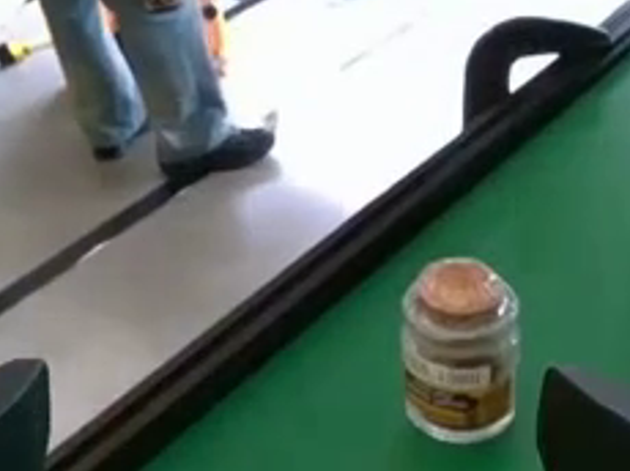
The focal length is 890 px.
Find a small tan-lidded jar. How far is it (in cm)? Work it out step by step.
Pixel: (461, 305)
Edges: (461, 258), (461, 442)
Apparent size = 442 - 258 = 184 px
Physical size: about 6.7 cm
Depth = focal length * physical size / apparent size = 890 * 6.7 / 184 = 32.4 cm
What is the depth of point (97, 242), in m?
1.937
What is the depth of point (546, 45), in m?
0.515
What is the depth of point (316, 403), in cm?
35.0
